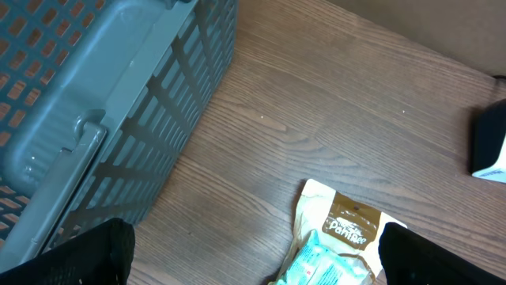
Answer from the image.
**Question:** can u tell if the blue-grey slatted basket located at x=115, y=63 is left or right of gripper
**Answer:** Left

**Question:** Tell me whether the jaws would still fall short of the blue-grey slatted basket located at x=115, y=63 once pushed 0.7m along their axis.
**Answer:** No

